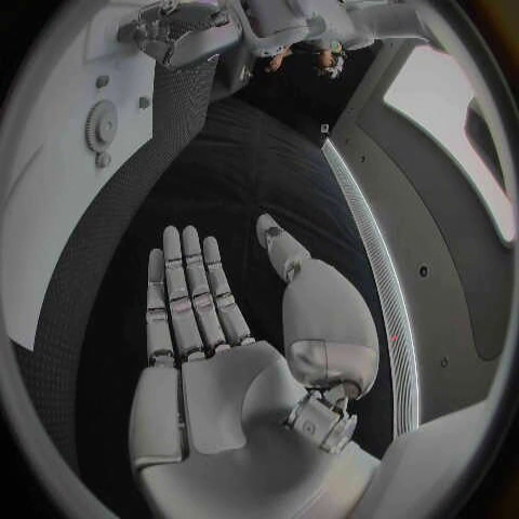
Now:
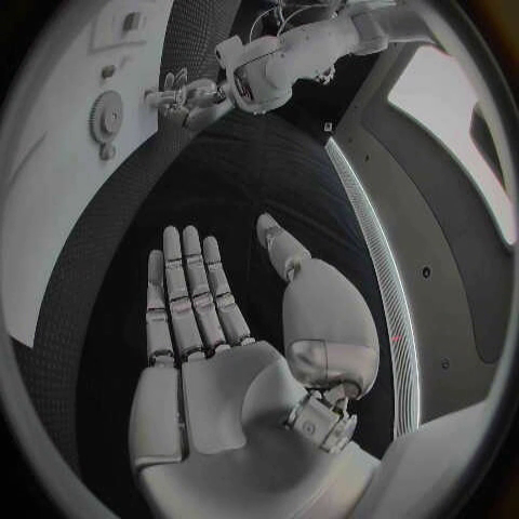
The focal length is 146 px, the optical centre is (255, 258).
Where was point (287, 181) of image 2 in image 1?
[284, 183]
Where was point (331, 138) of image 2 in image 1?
[328, 140]
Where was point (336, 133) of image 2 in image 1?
[333, 134]
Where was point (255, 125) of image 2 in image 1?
[251, 128]
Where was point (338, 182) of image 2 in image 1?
[336, 183]
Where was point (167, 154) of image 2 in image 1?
[163, 158]
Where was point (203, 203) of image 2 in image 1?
[200, 206]
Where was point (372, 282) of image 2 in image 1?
[370, 283]
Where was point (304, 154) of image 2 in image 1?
[301, 156]
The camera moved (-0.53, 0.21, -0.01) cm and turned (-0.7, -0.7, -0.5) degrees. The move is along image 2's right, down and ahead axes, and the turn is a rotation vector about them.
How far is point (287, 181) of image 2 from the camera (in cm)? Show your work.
In image 1: (284, 183)
Lens distortion: too large to triangulate
Depth ≈ 124.9 cm
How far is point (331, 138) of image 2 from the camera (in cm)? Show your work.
In image 1: (328, 140)
Lens distortion: too large to triangulate
Depth ≈ 201.2 cm
